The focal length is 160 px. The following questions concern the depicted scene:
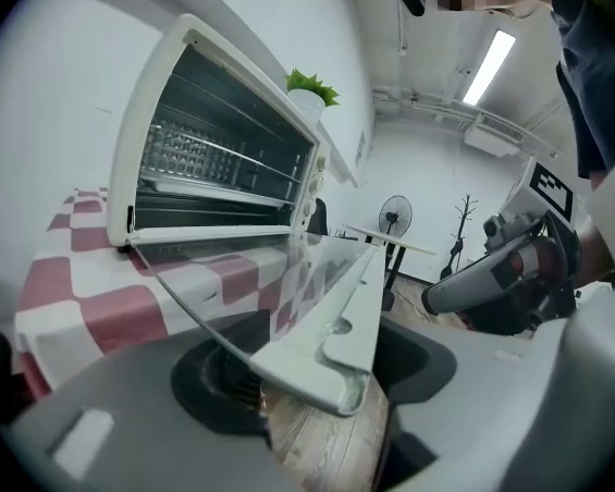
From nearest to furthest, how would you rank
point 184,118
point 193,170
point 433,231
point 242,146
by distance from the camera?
point 184,118 → point 193,170 → point 242,146 → point 433,231

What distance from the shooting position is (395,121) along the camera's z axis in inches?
93.81

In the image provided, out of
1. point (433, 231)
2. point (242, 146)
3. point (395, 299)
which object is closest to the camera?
point (242, 146)

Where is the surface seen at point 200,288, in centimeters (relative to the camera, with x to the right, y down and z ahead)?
(-10.5, 4.3, 14.5)

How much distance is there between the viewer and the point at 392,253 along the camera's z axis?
138.0 centimetres

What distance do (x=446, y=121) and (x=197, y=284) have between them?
153.09 inches

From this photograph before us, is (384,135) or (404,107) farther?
(384,135)

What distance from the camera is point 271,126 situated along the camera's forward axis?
0.28 m

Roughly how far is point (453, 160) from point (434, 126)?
723 millimetres

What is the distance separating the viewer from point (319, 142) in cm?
34.3

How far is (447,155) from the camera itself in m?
2.09

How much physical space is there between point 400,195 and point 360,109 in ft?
5.20

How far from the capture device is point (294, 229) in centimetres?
40.6

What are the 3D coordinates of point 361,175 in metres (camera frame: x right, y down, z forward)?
(0.979, -1.265, 2.713)

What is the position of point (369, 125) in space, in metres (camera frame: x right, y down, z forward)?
(1.033, -2.015, 2.247)

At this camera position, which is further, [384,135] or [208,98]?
[384,135]

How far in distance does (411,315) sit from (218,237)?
197.2 cm

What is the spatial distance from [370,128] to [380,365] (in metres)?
3.26

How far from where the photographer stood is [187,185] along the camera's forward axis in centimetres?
17.9

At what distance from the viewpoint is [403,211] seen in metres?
2.44

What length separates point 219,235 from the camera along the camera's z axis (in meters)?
0.22

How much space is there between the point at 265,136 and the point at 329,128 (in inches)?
44.69

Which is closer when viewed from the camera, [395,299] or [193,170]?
[193,170]
